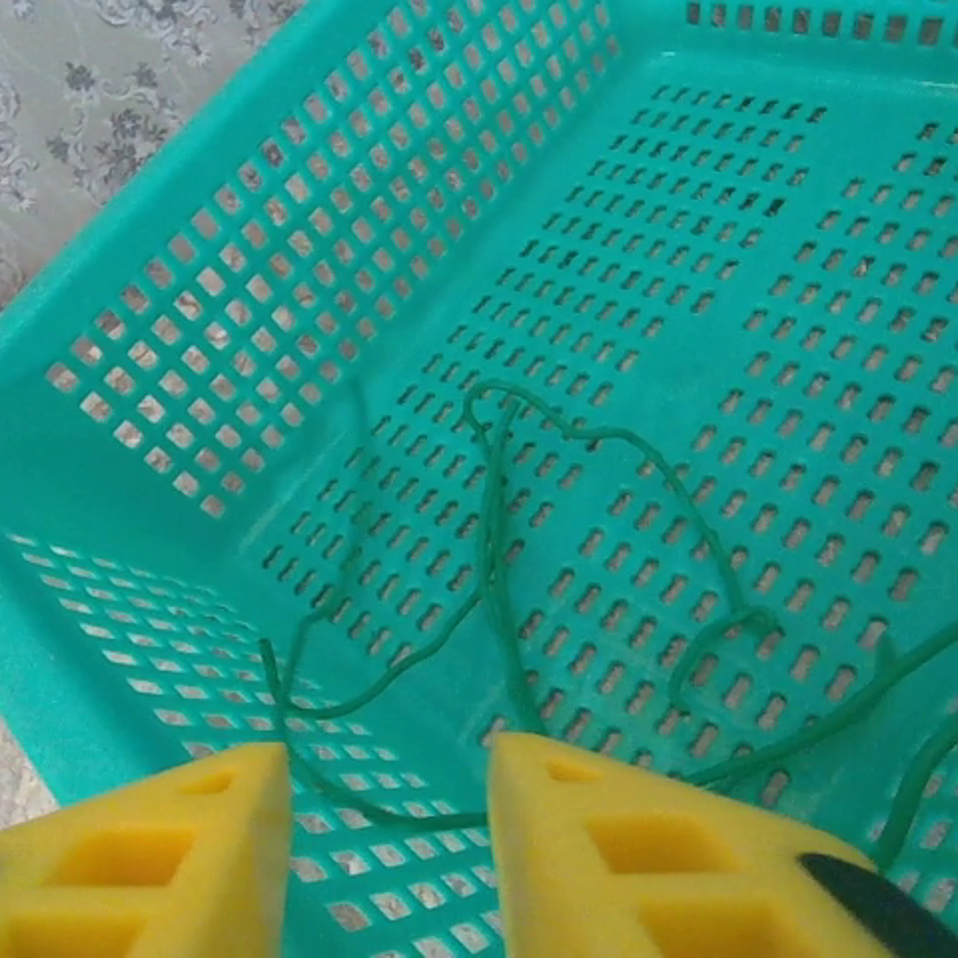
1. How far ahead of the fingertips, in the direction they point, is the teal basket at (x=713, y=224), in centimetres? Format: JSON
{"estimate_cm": 21}
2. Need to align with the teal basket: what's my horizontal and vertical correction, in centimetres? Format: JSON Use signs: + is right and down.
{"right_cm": 12, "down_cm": -4}
